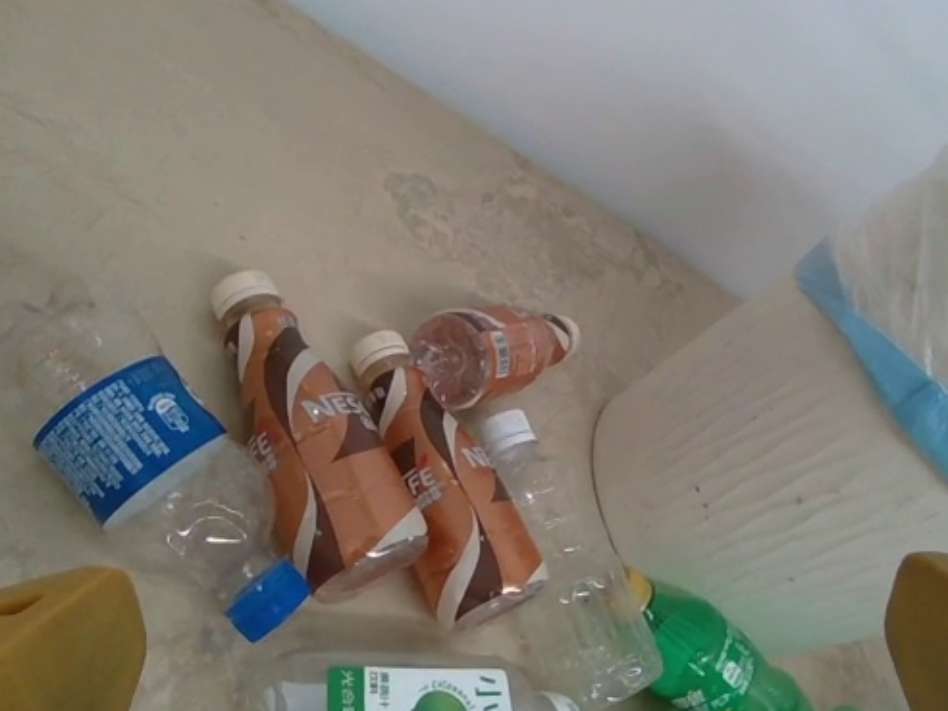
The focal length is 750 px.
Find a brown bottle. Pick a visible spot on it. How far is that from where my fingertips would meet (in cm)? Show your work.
Where the fingertips would meet: at (507, 593), depth ≈ 9.4 cm
Brown bottle: at (480, 565), depth ≈ 34.8 cm
Ahead = object depth - fingertip depth = 34.8 - 9.4 = 25.4 cm
Right of the fingertips ≈ -1.0 cm
Down from the fingertips ≈ 8.0 cm
Total distance = sqrt(ahead^2 + right^2 + down^2) = sqrt(25.4^2 + (-1.0)^2 + 8.0^2) = 26.6 cm
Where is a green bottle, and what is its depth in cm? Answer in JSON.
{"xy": [721, 684], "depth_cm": 42.5}
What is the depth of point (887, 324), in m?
0.384
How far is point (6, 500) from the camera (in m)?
0.283
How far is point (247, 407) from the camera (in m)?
0.348
